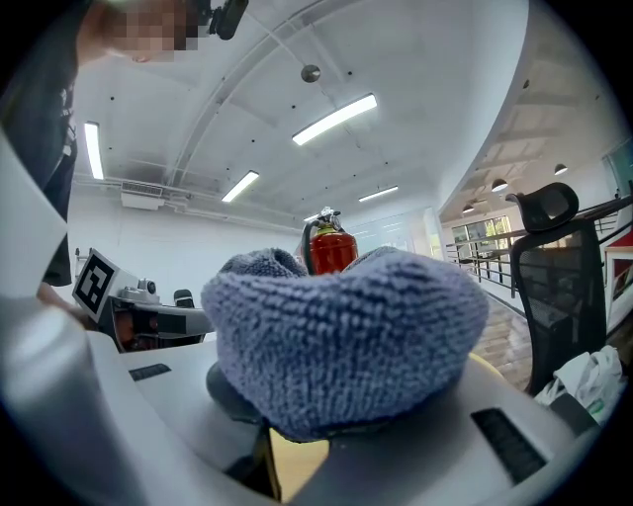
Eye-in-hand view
Question: The fire extinguisher at column 328, row 246 and the spot at pixel column 232, row 189: which of them is farther from the lens?
Answer: the spot at pixel column 232, row 189

Question: depth of the spot at pixel column 257, row 222
Report lengths in m.
Answer: 4.71 metres

Question: What's the 3D distance the spot at pixel column 283, row 157 to the fire extinguisher at column 328, row 246 in m?
Answer: 3.79 metres

Question: Is the spot at pixel column 330, row 145 at a shallower depth than the spot at pixel column 243, row 142?
Answer: nope

Question: Is the spot at pixel column 314, row 181 nearer than 9 metres to the camera or not?
Answer: yep

Question: I need to know which is nearer the camera, the spot at pixel column 283, row 157 or the spot at pixel column 412, row 235.
Answer: the spot at pixel column 283, row 157

Question: Let me check the distance from the spot at pixel column 232, row 189 to the spot at pixel column 314, row 181. Report lengths in m.
Answer: 2.67 metres

